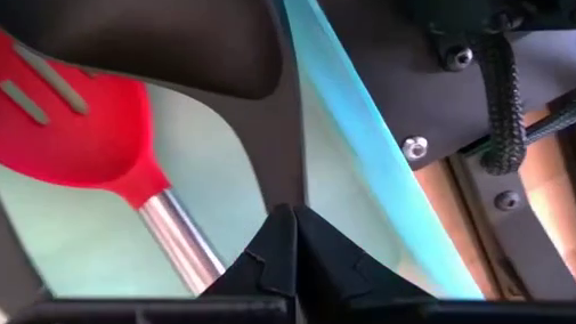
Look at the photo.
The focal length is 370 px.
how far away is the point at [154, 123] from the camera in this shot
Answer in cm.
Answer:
15.2 centimetres, roughly.
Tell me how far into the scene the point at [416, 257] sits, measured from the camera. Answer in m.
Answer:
Maybe 0.194 metres.
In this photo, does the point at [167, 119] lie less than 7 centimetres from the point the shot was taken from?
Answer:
No
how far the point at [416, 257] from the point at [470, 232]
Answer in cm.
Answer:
roughly 3.0 centimetres
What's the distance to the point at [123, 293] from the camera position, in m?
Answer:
I'd estimate 0.179 metres.
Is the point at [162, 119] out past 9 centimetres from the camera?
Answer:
Yes
